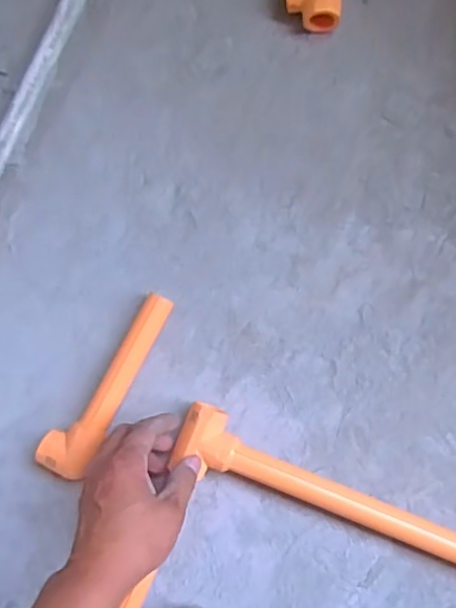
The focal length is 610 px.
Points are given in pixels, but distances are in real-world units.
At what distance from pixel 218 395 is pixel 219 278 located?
0.363ft

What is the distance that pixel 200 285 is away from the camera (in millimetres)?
585

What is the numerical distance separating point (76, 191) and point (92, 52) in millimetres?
130

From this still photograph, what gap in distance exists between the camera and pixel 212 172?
0.596 metres

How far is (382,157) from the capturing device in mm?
574

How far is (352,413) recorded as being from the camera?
1.810 ft

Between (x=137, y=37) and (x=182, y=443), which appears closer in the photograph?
(x=182, y=443)

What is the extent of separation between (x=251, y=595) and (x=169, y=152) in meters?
0.424

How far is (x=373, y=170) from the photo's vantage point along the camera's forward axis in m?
0.573

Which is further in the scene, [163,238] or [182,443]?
[163,238]

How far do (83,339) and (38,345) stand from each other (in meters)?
0.045

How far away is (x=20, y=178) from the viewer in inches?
24.21

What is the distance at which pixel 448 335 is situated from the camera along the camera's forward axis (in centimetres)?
55.0

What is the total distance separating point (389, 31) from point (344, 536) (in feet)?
1.529

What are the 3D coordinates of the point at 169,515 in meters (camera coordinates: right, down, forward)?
(-0.046, 0.163, 0.459)

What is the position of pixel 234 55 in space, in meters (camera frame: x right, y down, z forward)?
(0.007, -0.230, 0.602)

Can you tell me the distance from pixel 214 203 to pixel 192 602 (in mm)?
376

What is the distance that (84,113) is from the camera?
0.615 metres

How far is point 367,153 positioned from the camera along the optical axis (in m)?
0.576

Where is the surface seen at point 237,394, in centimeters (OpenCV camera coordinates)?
(0.9, 8.6, 56.8)
